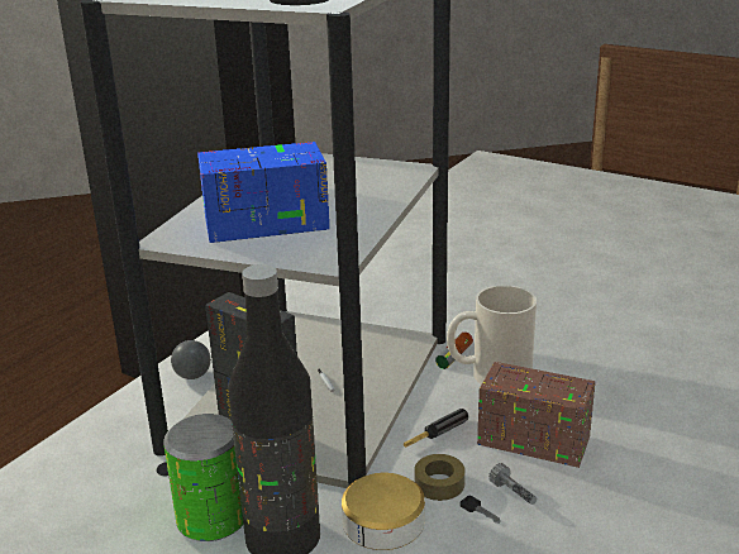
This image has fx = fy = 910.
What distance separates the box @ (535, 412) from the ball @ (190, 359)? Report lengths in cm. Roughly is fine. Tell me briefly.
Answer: Roughly 45 cm.
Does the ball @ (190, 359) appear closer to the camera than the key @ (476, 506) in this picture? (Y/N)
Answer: N
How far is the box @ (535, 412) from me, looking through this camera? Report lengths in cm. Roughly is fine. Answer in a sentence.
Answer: The camera is 100 cm from the box @ (535, 412).
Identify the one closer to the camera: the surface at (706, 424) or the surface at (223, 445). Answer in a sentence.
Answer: The surface at (223, 445) is the nearer one.
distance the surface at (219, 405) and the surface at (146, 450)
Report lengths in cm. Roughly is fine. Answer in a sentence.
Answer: The distance is about 10 cm.
